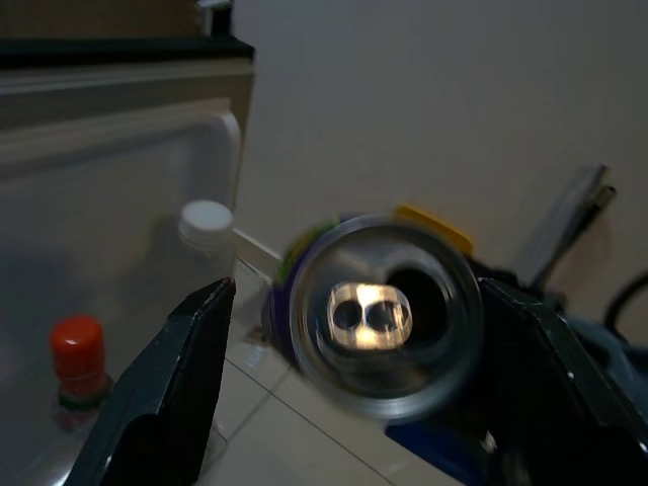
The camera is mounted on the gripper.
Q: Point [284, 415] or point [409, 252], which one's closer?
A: point [409, 252]
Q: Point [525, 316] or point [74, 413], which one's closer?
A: point [525, 316]
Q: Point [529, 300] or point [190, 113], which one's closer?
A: point [529, 300]
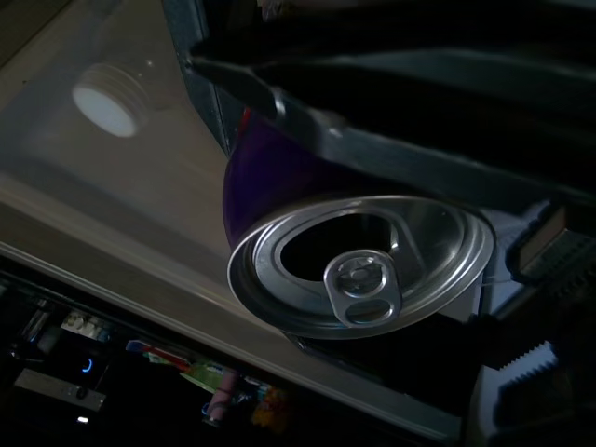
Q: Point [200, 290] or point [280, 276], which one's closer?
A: point [280, 276]
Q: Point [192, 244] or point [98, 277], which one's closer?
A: point [98, 277]
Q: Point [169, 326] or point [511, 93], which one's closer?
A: point [511, 93]
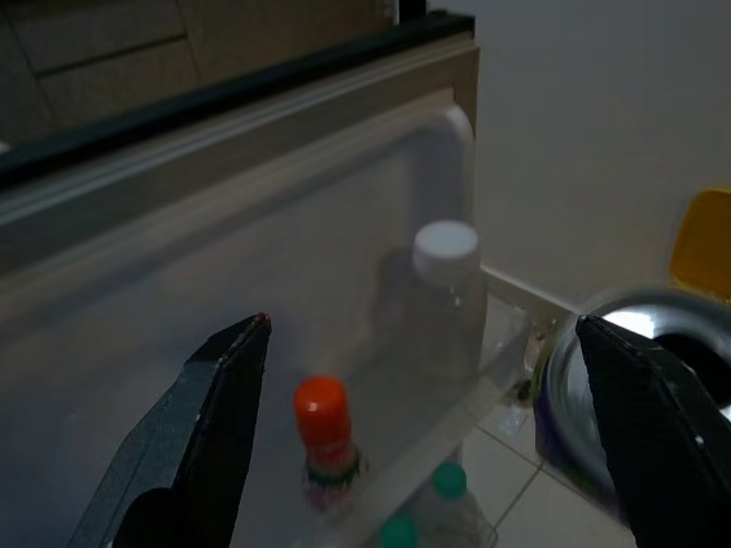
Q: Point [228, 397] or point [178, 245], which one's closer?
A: point [228, 397]
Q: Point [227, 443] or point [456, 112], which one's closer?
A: point [227, 443]
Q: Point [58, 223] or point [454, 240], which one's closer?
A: point [58, 223]
